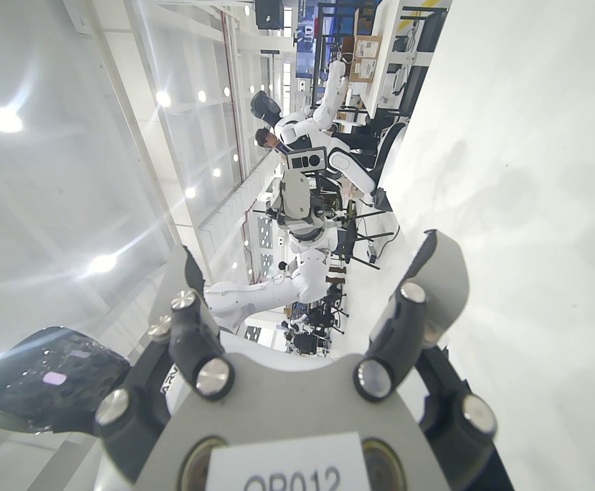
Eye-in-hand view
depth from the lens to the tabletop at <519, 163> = 0.20 metres.
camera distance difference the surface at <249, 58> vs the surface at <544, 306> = 4.25 metres.
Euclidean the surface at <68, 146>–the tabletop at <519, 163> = 3.46 metres.
